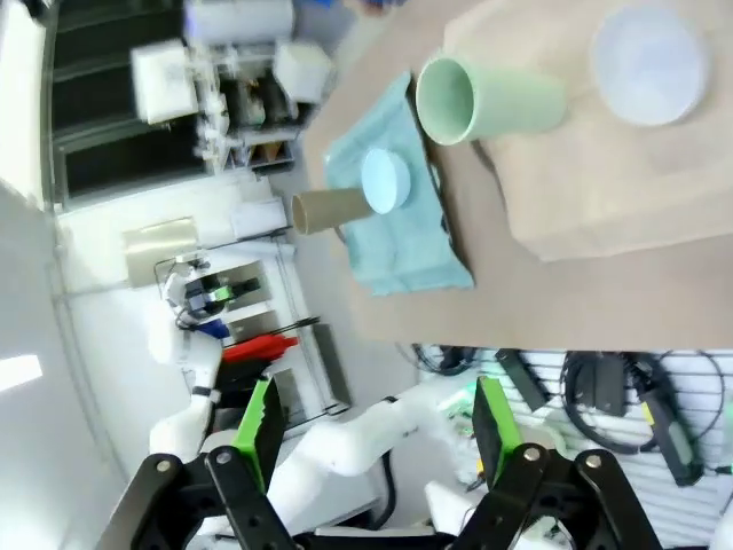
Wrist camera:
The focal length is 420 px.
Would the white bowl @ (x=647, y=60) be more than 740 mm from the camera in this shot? no
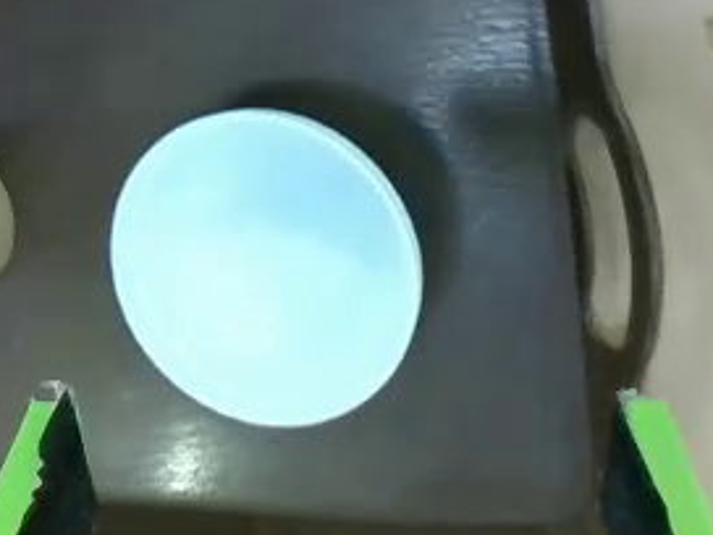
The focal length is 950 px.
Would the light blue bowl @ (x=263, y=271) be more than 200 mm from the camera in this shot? yes
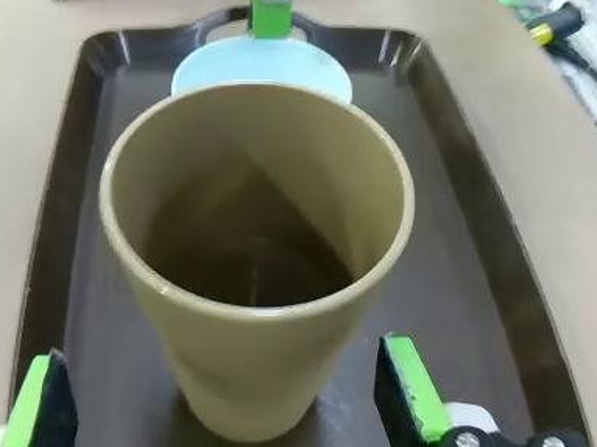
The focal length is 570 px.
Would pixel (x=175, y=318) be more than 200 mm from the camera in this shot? no
